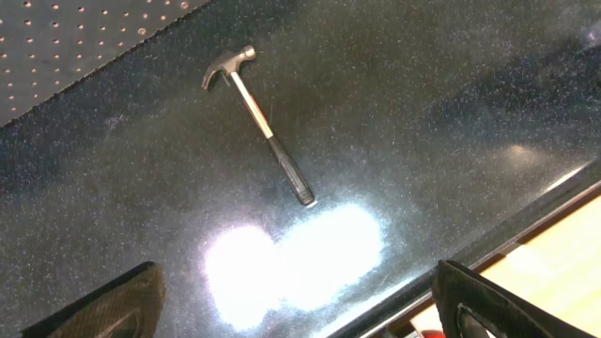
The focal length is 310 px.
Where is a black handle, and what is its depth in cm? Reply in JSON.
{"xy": [303, 192], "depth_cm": 33.3}
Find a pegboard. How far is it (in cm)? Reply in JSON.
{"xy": [63, 36], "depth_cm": 28.1}
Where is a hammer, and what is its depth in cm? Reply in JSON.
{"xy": [228, 61], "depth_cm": 32.2}
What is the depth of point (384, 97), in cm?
33.9
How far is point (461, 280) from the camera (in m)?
0.084
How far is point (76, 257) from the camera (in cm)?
33.6
